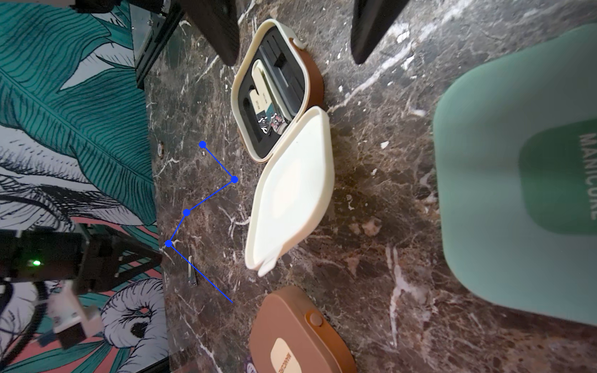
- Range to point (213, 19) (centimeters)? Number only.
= 7.0
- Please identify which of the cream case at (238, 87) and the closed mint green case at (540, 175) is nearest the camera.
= closed mint green case
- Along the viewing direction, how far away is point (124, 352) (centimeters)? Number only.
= 61.2
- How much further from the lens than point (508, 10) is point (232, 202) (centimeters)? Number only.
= 21.5
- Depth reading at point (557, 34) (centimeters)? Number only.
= 11.3
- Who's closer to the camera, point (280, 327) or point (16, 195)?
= point (280, 327)
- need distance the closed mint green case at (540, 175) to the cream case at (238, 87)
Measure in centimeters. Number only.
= 27.2
